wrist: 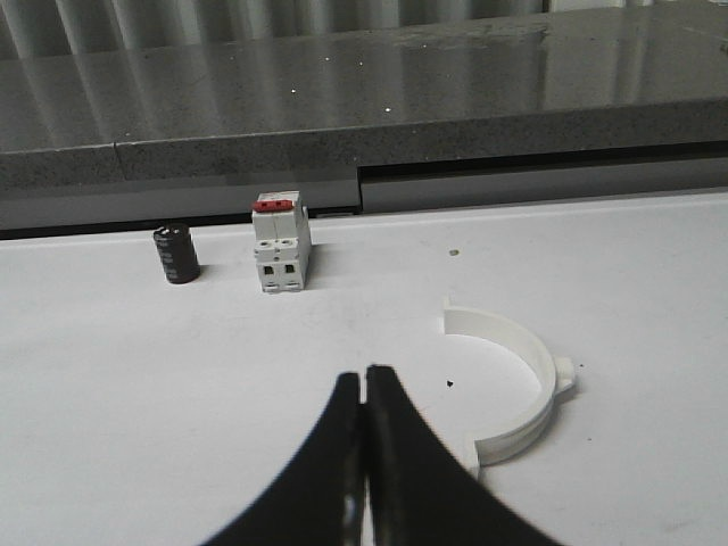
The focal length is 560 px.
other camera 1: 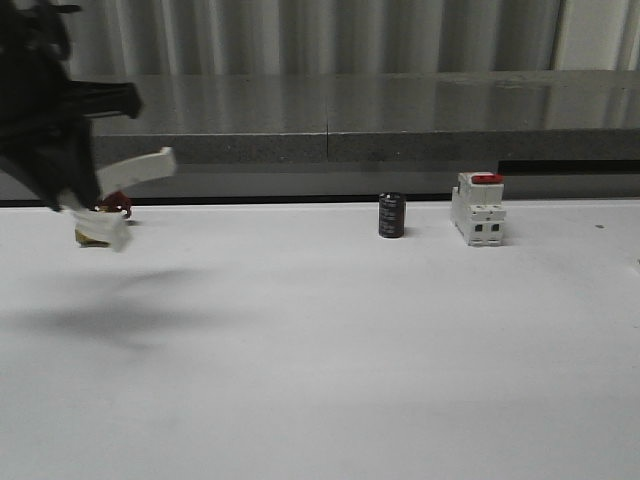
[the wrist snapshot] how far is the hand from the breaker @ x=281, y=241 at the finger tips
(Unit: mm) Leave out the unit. 347
